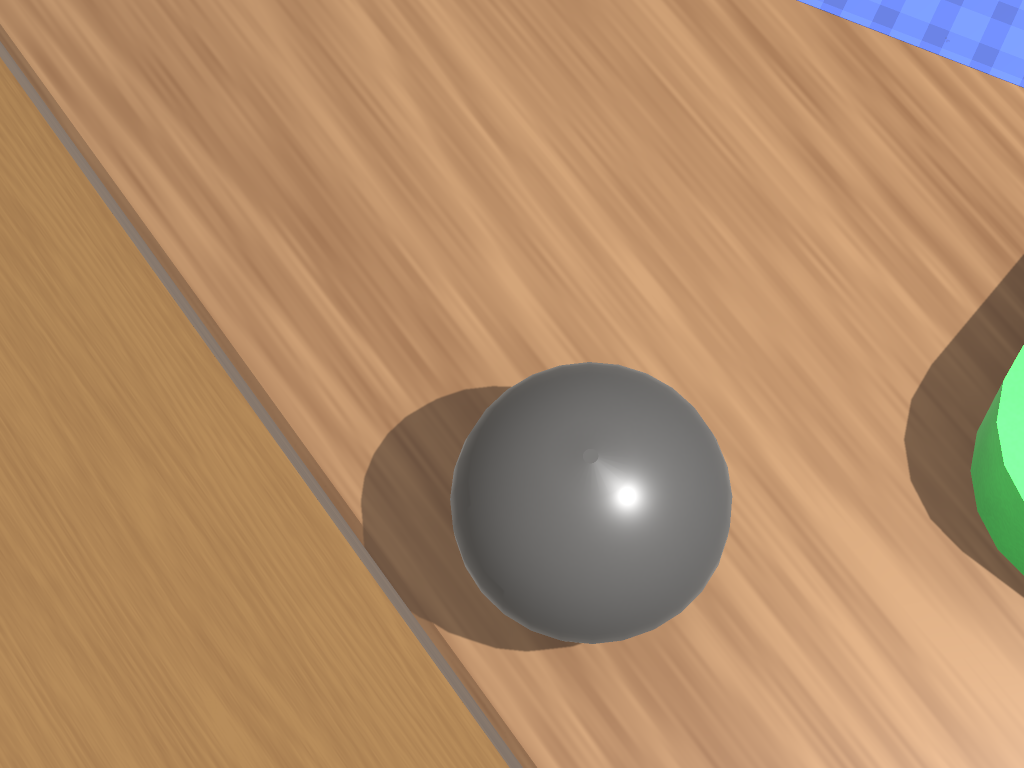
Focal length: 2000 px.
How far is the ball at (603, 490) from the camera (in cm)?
35.0
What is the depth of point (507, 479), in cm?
33.9
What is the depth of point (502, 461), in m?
0.341
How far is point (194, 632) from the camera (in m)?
1.064
